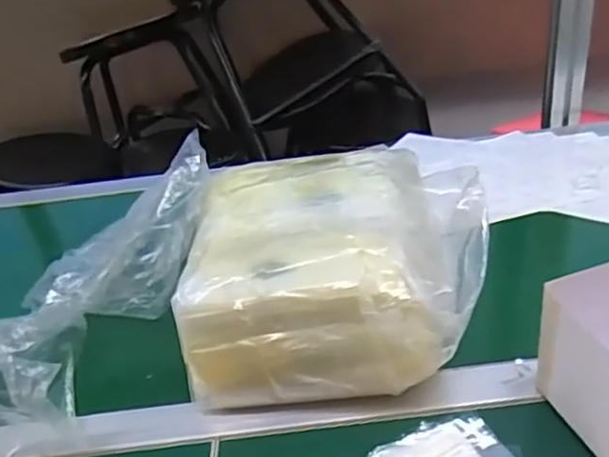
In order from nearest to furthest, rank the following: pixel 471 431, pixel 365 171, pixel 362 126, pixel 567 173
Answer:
pixel 471 431 < pixel 365 171 < pixel 567 173 < pixel 362 126

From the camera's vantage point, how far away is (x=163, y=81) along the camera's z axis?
1.778 metres

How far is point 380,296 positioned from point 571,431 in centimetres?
16.8

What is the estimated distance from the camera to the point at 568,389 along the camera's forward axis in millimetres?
439

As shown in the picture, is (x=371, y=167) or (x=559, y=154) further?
(x=559, y=154)

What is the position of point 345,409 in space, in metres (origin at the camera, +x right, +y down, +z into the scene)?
(0.033, 0.142, 0.511)

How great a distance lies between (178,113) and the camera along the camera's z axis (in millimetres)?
1513

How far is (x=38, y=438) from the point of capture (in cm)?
49.3

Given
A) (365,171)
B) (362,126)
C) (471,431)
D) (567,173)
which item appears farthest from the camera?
(362,126)

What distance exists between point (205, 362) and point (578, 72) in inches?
25.14

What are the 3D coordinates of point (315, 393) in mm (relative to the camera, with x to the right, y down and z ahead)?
(8, 123, 489)

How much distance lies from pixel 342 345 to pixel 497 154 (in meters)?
0.451

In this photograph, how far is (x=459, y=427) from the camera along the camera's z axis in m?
0.457

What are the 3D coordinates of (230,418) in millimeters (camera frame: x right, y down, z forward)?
(-58, 151, 521)

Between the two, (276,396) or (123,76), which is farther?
(123,76)

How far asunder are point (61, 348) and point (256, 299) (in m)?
0.182

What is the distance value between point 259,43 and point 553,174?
1142mm

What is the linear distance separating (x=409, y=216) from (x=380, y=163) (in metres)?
0.087

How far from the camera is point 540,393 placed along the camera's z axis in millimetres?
482

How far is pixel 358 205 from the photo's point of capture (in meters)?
0.525

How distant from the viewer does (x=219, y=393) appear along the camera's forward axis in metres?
0.494

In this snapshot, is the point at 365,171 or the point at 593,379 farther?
the point at 365,171

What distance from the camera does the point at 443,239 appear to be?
1.579 feet
